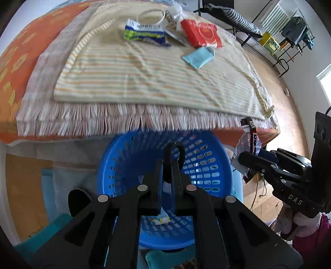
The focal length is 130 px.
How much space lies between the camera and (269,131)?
0.271 metres

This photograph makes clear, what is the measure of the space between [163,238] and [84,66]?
320mm

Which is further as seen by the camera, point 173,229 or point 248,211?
point 173,229

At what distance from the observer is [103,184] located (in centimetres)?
16.2

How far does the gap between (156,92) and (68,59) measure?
0.159 metres

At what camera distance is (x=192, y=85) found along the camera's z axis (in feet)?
0.650

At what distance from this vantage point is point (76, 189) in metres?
0.314

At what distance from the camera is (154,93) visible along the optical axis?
0.551 ft

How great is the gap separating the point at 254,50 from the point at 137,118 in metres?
2.674

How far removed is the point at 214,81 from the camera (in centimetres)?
22.3

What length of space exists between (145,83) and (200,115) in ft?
0.311

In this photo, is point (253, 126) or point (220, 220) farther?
point (253, 126)

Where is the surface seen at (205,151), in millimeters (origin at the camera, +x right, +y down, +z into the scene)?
(92, 49, 281)

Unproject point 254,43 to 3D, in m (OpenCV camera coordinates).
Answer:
(1.660, -1.625, 1.535)

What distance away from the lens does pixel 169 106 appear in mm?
172

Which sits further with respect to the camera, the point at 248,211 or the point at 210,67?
the point at 210,67

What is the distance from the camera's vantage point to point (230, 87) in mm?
238

